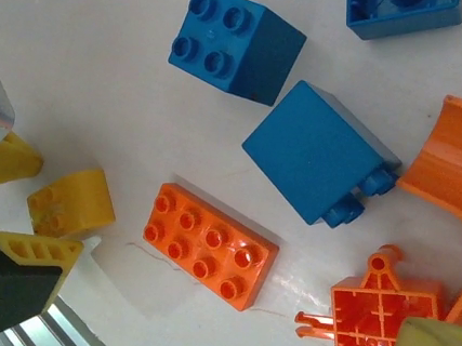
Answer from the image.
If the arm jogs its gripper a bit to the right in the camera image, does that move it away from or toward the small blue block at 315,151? Toward
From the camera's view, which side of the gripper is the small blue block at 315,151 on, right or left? Right
